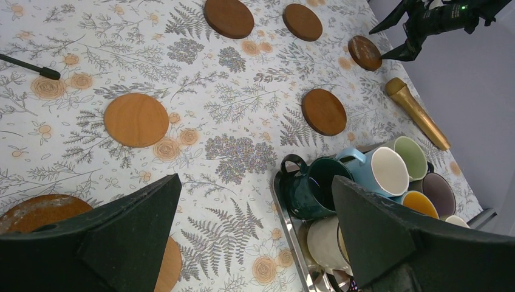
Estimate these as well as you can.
For the flowery cloth at 122,45 and the dark green cup, the object farther from the fingertips of the gripper is the flowery cloth.
To get to the spot where the dark green cup at 306,191 is, the glossy brown coaster at 135,115 should go, by the camera's axes, 25.9 cm right, 11.3 cm down and 0.9 cm back.
